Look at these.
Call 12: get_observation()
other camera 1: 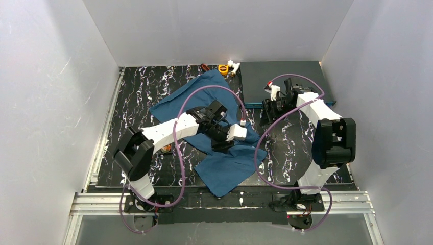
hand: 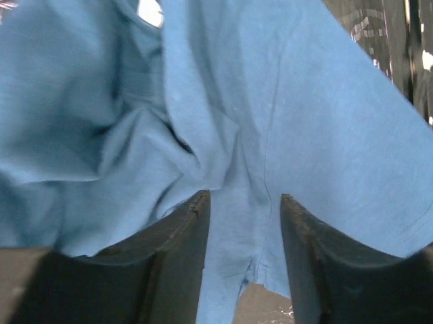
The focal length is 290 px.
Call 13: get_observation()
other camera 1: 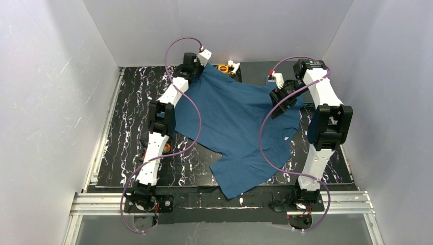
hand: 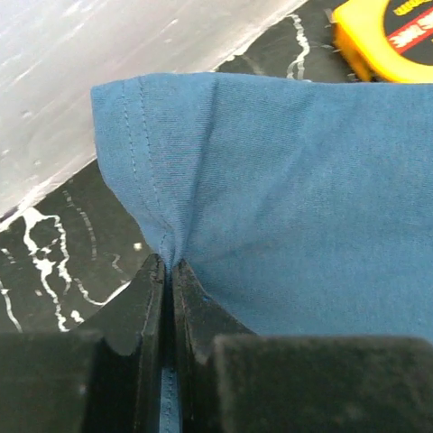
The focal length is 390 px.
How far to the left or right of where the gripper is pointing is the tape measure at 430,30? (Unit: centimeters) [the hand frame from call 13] Best guess: 9.9 centimetres to the right.
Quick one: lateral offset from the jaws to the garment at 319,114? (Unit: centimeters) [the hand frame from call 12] Close to 5.5 centimetres to the right.
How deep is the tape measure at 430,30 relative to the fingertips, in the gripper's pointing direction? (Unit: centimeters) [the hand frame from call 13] 6.5 centimetres along the approach axis.
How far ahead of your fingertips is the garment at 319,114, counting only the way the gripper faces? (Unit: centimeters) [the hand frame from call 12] 8.6 centimetres in the pointing direction.
